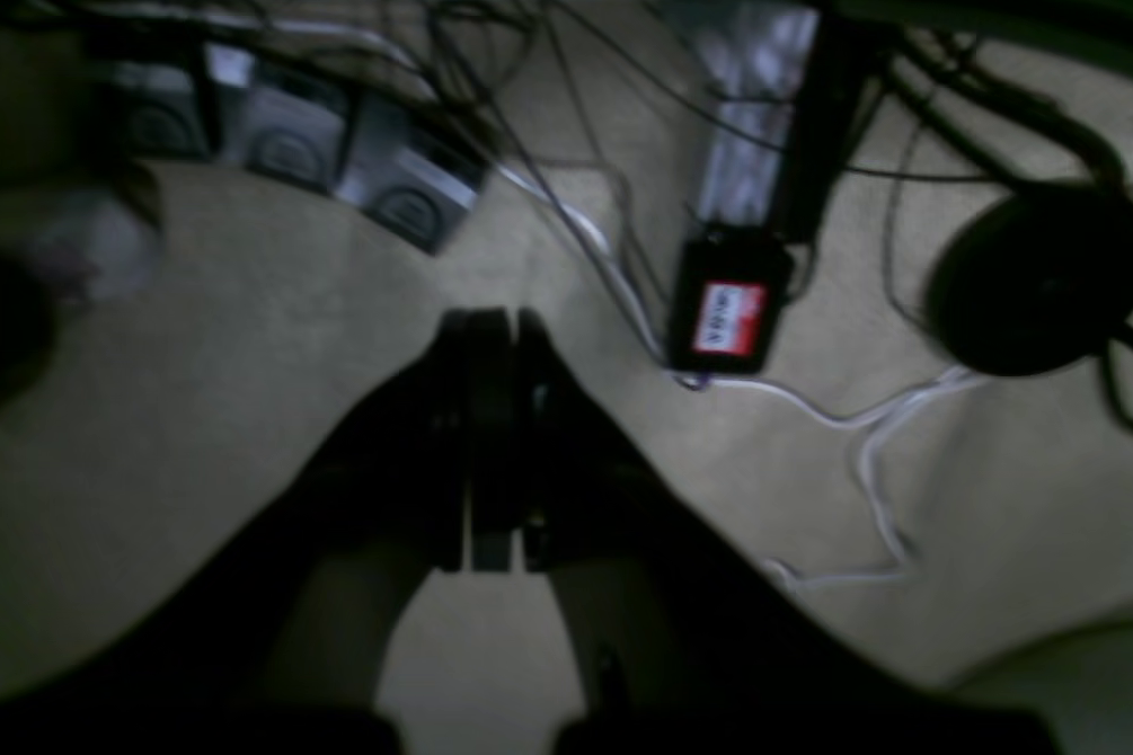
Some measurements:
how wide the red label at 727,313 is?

6.1 cm

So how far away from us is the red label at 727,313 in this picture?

59.4 cm

